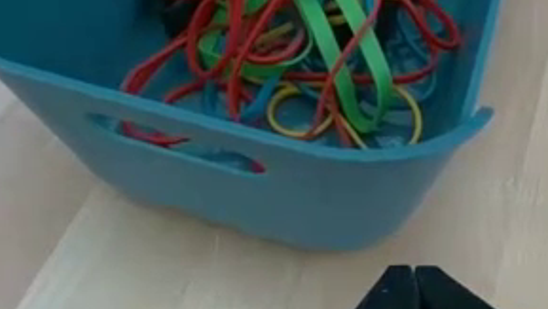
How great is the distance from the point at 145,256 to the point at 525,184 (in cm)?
13.6

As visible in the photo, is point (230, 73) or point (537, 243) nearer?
point (537, 243)

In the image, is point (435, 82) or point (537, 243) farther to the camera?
point (435, 82)

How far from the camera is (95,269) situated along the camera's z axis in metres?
0.205

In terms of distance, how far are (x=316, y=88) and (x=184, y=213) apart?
0.223 feet

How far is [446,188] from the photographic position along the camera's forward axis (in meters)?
0.215

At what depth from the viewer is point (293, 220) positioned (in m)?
0.176

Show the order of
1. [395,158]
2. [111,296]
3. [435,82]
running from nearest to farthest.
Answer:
[395,158] → [111,296] → [435,82]

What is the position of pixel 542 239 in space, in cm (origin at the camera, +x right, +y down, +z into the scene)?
(9.3, 2.9, 20.2)

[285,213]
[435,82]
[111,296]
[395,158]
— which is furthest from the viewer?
[435,82]

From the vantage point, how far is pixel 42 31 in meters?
0.202

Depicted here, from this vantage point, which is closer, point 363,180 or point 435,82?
point 363,180

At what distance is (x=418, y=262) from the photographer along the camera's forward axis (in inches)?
7.87

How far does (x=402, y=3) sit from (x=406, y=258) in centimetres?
9.1

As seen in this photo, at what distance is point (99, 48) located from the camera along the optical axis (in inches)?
9.05

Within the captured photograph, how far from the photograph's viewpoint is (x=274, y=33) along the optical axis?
233mm

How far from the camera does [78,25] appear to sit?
0.218 meters

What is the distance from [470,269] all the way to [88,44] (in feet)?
0.502

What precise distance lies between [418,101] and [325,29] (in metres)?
0.043

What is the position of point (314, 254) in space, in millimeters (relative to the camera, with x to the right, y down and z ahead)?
(14, 34, 204)

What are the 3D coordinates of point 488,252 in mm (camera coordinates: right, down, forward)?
(73, 33, 200)

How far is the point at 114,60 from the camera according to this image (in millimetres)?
237

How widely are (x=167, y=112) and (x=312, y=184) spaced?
38 millimetres
